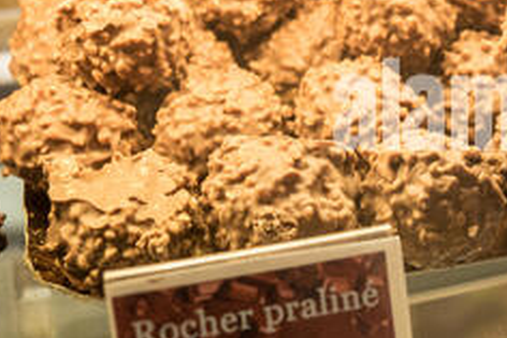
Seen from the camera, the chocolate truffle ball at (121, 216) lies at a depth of 16.9 inches.
